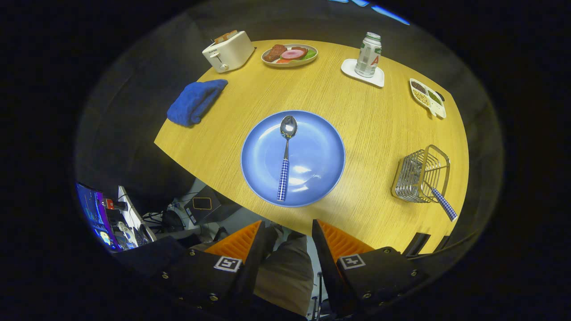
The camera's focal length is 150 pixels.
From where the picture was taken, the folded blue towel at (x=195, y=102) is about 31.8cm away.
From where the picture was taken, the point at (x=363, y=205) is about 24.9cm away.
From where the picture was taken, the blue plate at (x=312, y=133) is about 29.5cm away.
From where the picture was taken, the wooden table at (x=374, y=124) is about 28.3cm away.
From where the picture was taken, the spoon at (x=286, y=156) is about 28.8cm away.
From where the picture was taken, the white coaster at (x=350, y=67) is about 33.2cm away.
